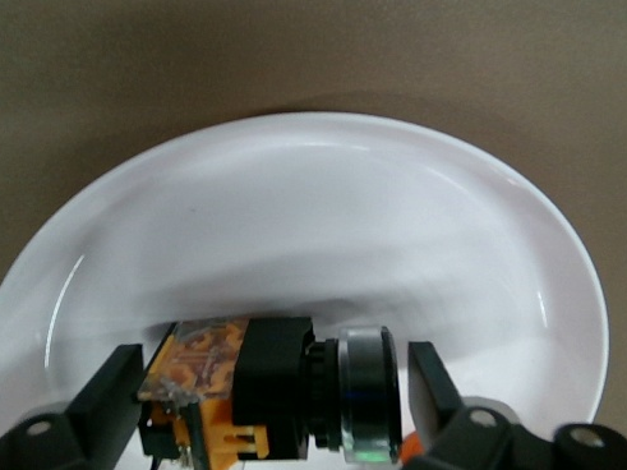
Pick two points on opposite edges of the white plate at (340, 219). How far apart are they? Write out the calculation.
Real size ≈ 16.0 cm
Edge pixels: (7, 277), (596, 273)
Size in pixels = sqrt((596 - 7)^2 + (277 - 273)^2) = 589 px
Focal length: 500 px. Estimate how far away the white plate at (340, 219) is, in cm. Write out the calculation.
Distance from the camera = focal length * real size / size in pixels = 500 * 16.0 / 589 = 13.6 cm
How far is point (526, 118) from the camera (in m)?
0.142
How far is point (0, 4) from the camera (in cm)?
11.8
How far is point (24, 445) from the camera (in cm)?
10.0
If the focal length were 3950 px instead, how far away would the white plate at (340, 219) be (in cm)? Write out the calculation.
Distance from the camera = focal length * real size / size in pixels = 3950 * 16.0 / 589 = 107.3 cm
